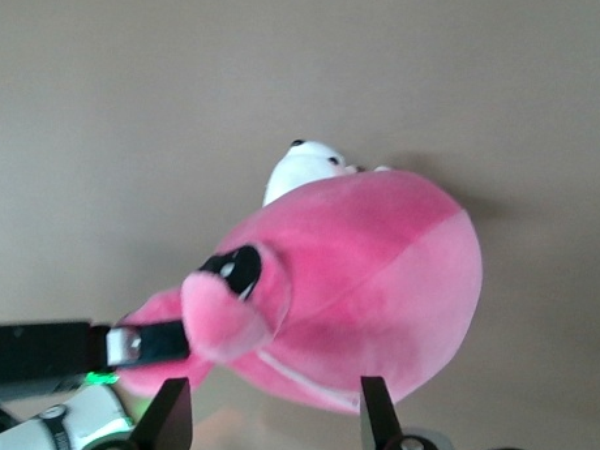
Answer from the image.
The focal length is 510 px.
For the toy at pixel (356, 279) and the spot at (531, 35), whose distance to the camera is larger?
spot at (531, 35)
depth from camera for the spot at (313, 102)
Measure in inches.
26.2
Between the spot at (491, 48) and the spot at (358, 252), which is at greater depth?
spot at (491, 48)
